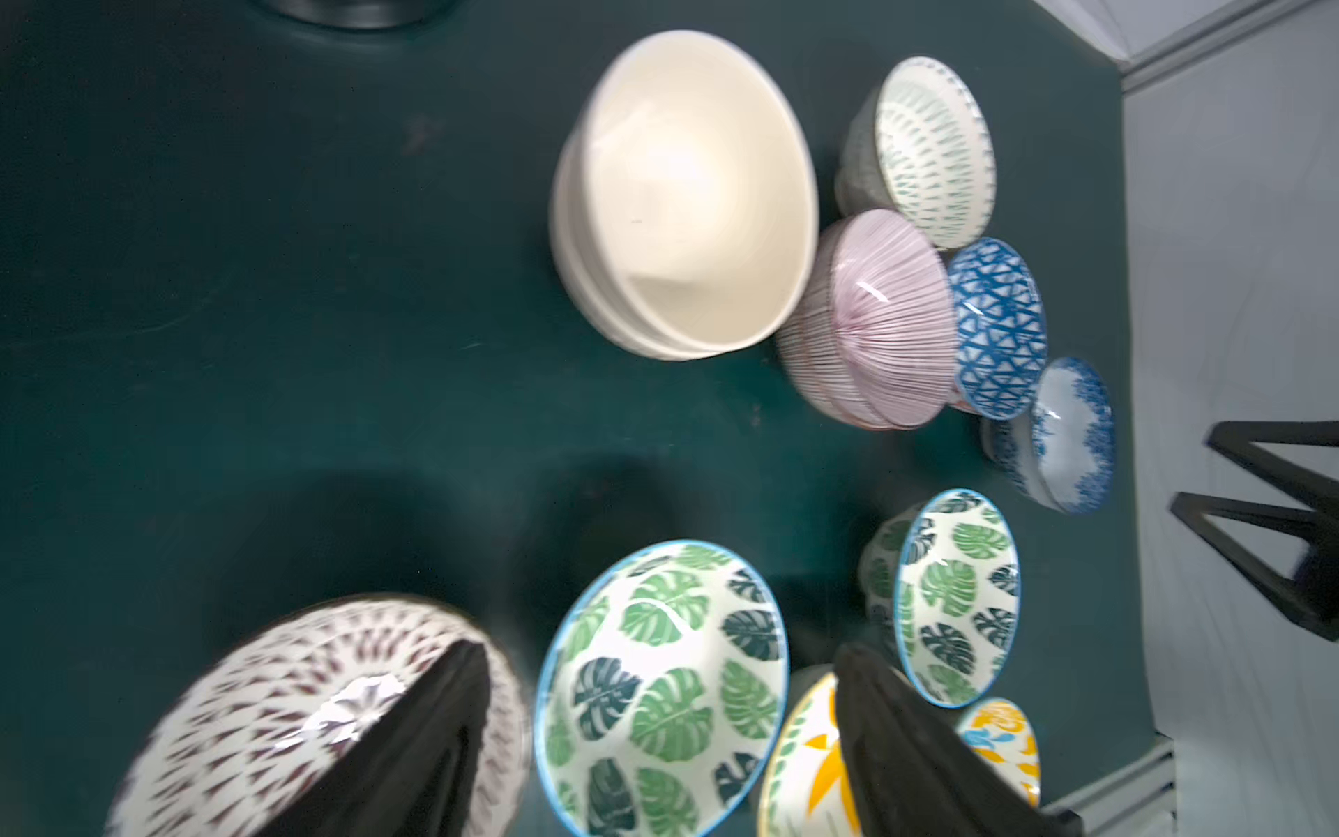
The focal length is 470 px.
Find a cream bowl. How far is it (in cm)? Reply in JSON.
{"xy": [685, 172], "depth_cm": 20.2}
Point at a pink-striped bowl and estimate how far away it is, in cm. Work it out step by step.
Position in the image: (867, 341)
Opposite edges: (838, 420), (923, 233)
Size in pixels = √((923 − 838)² + (420 − 233)²) = 205 px
Actual size ≈ 11.6 cm
Depth = focal length × actual size ÷ size in pixels = 470 × 11.6 ÷ 205 = 26.6 cm
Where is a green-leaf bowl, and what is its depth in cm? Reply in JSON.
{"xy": [667, 664], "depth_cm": 25.1}
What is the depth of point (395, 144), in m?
0.211
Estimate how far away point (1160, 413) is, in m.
0.511
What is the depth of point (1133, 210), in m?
0.530
